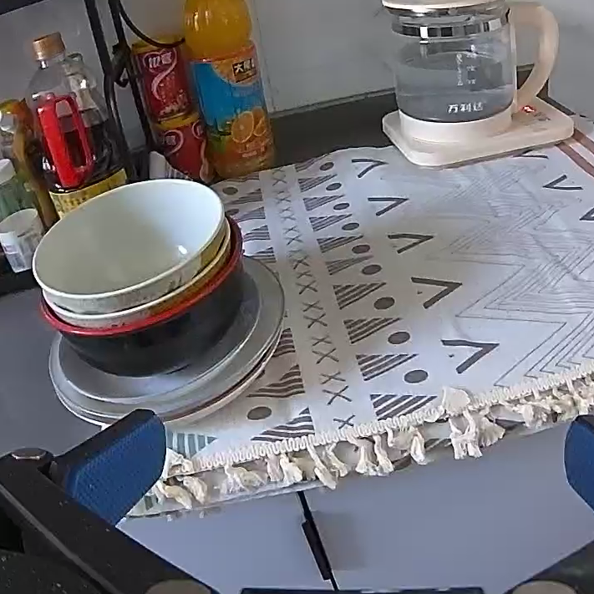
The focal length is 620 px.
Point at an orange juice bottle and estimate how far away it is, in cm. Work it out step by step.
Position in the image: (222, 57)
Edge pixels: (189, 71), (256, 58)
Size in the image = √((256 − 189)² + (71 − 58)²) = 68 px
Actual size ≈ 8.1 cm
Distance from the camera = focal length × actual size / size in the image = 620 × 8.1 / 68 = 73.9 cm
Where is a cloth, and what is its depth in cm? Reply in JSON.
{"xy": [469, 306], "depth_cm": 52.2}
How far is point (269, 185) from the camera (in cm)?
74.1
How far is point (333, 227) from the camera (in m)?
0.65
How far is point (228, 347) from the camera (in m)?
0.44
